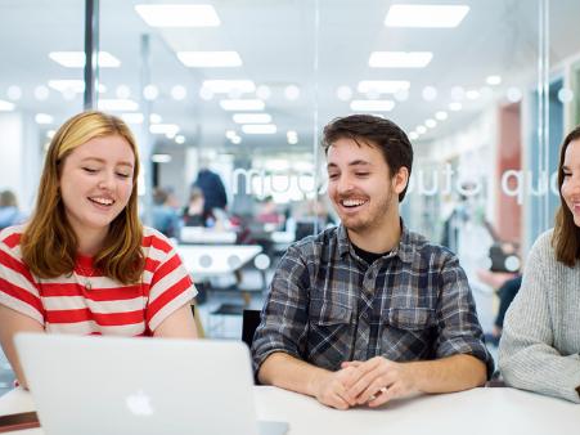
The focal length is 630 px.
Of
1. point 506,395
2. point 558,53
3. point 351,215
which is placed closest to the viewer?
point 506,395

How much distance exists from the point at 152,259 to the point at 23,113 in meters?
2.58

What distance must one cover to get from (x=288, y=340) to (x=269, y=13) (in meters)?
2.47

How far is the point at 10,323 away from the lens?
142 centimetres

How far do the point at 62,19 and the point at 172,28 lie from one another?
63 cm

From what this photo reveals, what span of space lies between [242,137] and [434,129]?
1125 millimetres

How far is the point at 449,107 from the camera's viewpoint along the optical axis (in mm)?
3642

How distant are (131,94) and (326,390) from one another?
2.88 m

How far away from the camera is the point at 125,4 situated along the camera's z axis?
11.9 ft

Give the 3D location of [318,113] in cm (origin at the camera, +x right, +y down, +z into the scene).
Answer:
(17, -60, 364)

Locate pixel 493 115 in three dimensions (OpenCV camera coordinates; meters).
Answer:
(1.19, -0.60, 3.64)

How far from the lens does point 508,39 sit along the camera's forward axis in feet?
11.8

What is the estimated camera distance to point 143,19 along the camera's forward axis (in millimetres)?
3619

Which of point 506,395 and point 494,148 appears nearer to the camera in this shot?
point 506,395

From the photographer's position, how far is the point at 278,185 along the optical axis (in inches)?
144

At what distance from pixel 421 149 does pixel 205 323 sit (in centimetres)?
204

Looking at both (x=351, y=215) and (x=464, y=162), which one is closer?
(x=351, y=215)

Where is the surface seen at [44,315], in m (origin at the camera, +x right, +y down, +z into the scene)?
(-0.57, 0.23, 1.47)

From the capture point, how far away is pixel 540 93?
3596 mm

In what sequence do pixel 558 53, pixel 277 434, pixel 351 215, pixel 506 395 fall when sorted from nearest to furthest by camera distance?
pixel 277 434 < pixel 506 395 < pixel 351 215 < pixel 558 53

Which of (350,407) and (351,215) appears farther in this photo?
(351,215)

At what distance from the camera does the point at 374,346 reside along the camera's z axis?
159cm

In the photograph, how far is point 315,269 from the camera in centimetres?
164
